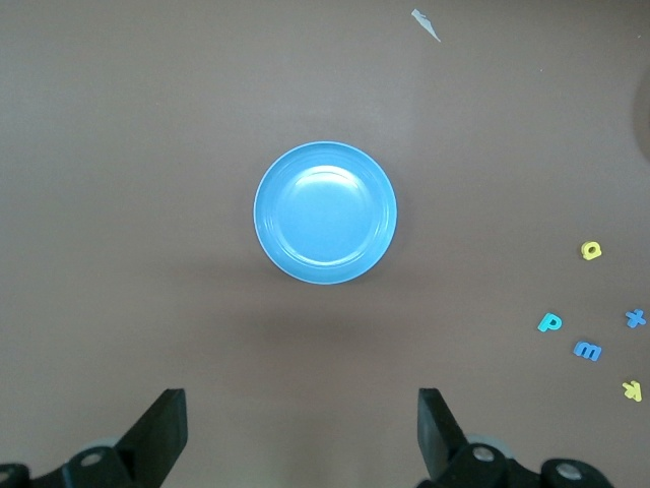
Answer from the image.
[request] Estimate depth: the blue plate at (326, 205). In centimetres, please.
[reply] Maybe 56.1cm.
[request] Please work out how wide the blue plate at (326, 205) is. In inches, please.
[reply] Just about 7.7in.
